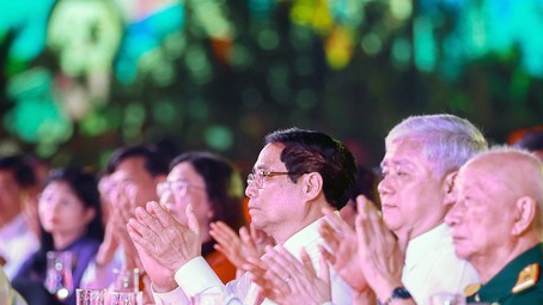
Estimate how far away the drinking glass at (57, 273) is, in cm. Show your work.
Edges: (60, 252), (60, 301)
Physical size ≈ 24.0 cm
Size in the image = 301 - 252 = 49 px
Focal length ≈ 2400 px
Distance = focal length · physical size / size in the image = 2400 · 24.0 / 49 = 1175.5 cm
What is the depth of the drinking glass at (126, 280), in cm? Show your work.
Edges: (110, 288), (138, 288)
Physical size ≈ 11.9 cm
Size in the image = 138 - 110 = 28 px
Distance = focal length · physical size / size in the image = 2400 · 11.9 / 28 = 1020.0 cm
